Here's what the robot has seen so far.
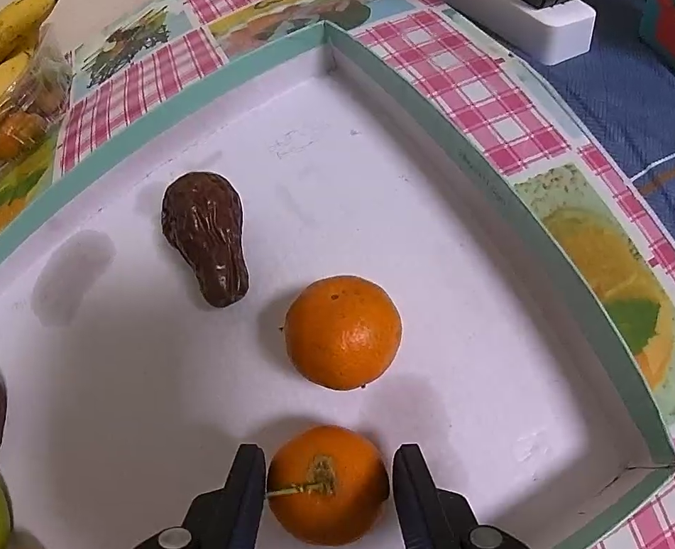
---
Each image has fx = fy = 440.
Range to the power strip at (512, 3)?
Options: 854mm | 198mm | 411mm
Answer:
198mm
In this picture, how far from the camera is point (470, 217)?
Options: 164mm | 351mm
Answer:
164mm
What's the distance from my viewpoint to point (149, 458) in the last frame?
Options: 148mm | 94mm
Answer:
148mm
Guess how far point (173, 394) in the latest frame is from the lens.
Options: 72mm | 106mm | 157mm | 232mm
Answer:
157mm
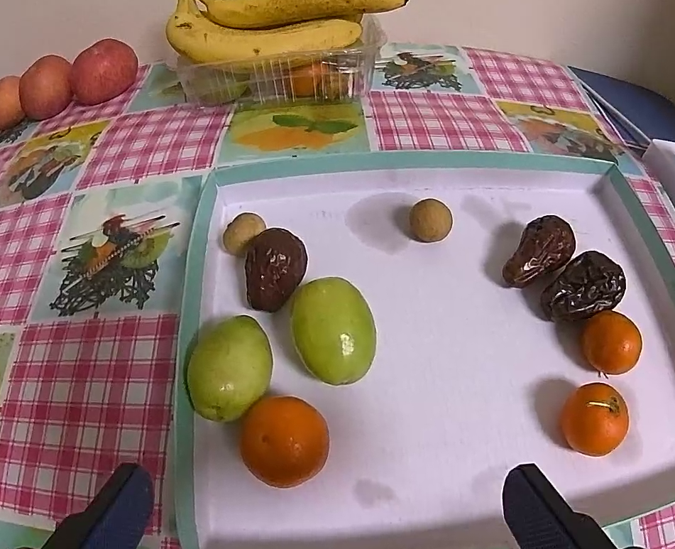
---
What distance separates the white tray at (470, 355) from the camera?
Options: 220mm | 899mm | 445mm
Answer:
220mm
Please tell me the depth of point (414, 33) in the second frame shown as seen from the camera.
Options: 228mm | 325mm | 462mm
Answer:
462mm
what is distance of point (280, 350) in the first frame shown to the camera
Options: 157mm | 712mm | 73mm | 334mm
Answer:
157mm
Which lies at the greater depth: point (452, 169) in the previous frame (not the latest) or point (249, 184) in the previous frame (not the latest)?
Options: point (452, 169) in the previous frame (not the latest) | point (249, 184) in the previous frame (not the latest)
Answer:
point (249, 184) in the previous frame (not the latest)
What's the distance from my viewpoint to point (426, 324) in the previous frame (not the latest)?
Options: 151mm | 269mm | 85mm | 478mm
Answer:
151mm
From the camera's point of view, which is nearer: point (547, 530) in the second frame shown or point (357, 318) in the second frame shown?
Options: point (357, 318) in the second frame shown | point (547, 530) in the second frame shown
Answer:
point (547, 530) in the second frame shown
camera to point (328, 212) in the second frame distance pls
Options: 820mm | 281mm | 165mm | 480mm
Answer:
281mm
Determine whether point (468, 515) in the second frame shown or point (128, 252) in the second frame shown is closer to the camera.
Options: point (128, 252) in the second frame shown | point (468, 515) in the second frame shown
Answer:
point (468, 515) in the second frame shown
